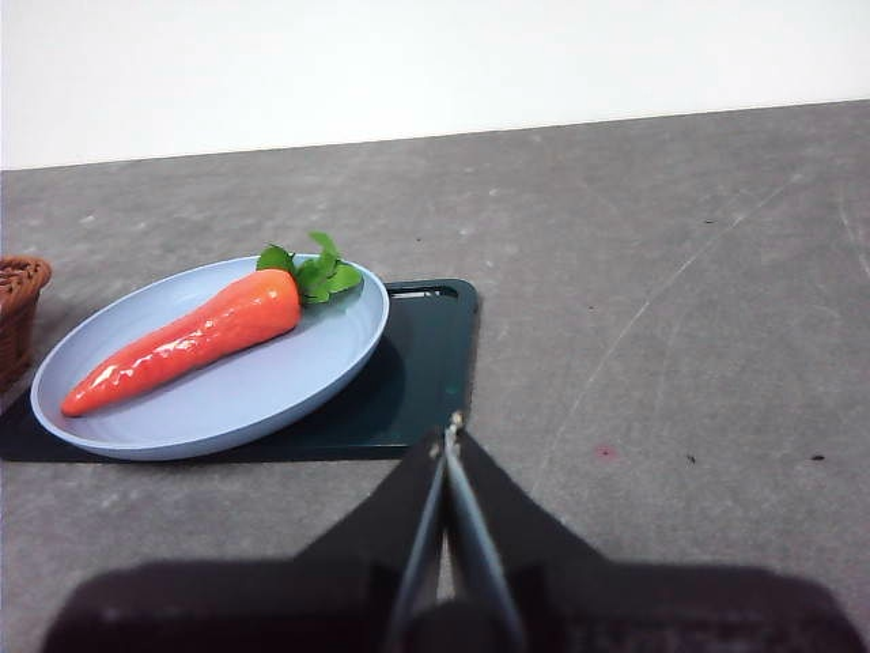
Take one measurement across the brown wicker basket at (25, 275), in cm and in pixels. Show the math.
Actual span ~ 7.3 cm
Edge pixels: (25, 257), (25, 370)
Apparent span = 370 - 257 = 113 px
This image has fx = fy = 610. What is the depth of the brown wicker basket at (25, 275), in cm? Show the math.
Depth = focal length * actual span / apparent span = 610 * 7.3 / 113 = 39.4 cm
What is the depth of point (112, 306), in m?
0.40
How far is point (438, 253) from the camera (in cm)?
47.5
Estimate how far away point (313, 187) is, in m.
0.64
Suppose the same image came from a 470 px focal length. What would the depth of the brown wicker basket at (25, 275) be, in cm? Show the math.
Depth = focal length * actual span / apparent span = 470 * 7.3 / 113 = 30.4 cm
